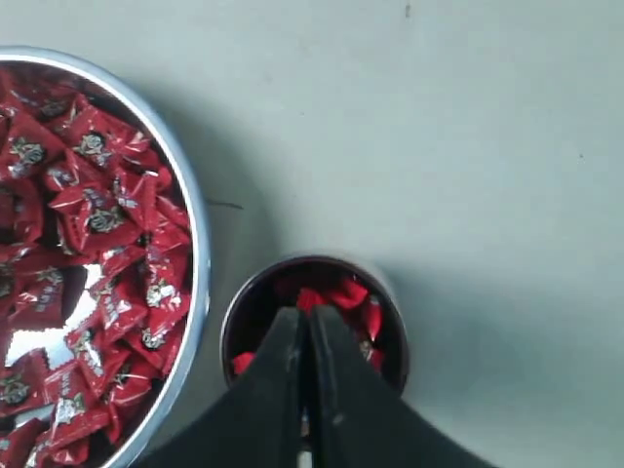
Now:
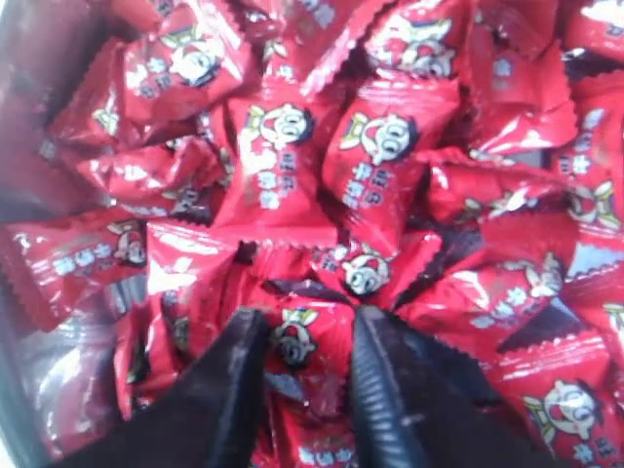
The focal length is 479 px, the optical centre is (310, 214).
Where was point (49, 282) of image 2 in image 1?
out of view
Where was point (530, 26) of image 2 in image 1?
[23, 189]
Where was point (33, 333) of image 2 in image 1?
out of view
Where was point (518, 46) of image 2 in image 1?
[23, 197]
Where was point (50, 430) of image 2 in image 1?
out of view
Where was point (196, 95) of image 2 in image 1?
out of view
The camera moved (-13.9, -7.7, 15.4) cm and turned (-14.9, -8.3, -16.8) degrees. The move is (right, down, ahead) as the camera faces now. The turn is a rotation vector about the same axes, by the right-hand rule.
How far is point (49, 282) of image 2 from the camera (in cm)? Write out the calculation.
Same point in image 1: out of view, so can't triangulate
Depth ≈ 12.7 cm
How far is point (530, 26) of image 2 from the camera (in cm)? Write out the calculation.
Same point in image 1: (23, 189)
Lens distortion: small
With the camera's turn undone = (23, 189) rotated by (14.9, 8.3, 16.8) degrees = (131, -6)
Disparity in x = 131 - 530 = -399 px
Pixels from centre = 131 - 310 = -179 px
Depth = (focal length × move right - pixels from centre × move ahead) / disparity = (479 × (-13.9) - (-179) × 15.4) / (-399) = (-6658.1 - (-2756.6)) / (-399) = -3901.5 / (-399) = 9.8 cm
